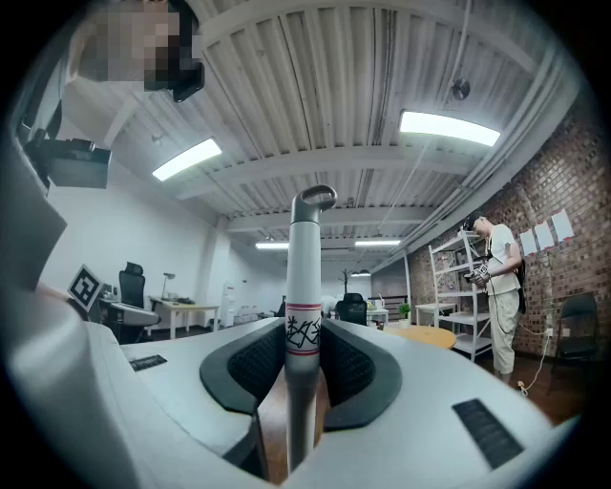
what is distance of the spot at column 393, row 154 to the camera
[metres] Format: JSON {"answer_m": 2.40}
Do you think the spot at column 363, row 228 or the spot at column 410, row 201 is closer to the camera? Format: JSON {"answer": "spot at column 410, row 201"}
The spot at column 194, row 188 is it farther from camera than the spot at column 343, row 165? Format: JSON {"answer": true}
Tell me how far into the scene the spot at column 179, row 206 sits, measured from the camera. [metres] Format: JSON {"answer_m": 4.06}
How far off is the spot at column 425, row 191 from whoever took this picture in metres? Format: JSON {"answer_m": 3.65}
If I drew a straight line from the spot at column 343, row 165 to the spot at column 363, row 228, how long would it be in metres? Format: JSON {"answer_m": 4.28}
